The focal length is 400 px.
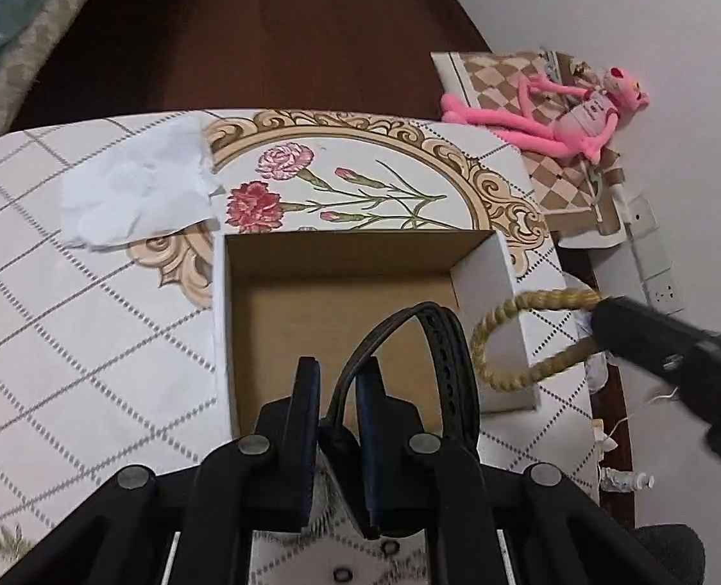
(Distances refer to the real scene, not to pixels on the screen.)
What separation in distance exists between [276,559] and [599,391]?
0.85 meters

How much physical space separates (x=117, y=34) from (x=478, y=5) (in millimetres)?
1181

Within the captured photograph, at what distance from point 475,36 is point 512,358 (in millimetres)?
1291

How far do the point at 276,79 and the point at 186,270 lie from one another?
84.1 centimetres

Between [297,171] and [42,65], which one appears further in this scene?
[42,65]

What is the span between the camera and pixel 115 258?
0.24m

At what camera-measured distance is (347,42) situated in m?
1.01

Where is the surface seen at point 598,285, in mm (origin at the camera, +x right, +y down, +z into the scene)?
(572, -8, 823)

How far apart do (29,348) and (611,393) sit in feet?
3.34

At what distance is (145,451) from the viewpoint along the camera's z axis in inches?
8.20

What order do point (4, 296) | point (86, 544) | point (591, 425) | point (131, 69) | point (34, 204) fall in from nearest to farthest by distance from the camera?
1. point (86, 544)
2. point (4, 296)
3. point (34, 204)
4. point (591, 425)
5. point (131, 69)

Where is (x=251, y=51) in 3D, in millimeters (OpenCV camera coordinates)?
(-293, -663, 909)

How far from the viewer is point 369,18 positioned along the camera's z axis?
108.7 cm

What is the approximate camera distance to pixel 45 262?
222 millimetres

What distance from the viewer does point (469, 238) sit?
247 millimetres

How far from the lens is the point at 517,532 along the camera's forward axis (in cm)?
6.7

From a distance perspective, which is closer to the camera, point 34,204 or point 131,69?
point 34,204

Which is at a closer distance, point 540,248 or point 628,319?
point 628,319

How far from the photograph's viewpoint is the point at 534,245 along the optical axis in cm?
33.9

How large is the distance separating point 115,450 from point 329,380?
0.497ft

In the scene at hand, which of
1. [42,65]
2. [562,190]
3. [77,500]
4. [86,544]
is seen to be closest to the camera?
[86,544]

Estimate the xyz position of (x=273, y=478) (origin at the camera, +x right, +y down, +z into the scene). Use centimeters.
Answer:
(-1.8, 4.0, 7.6)

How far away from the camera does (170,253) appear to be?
0.829ft
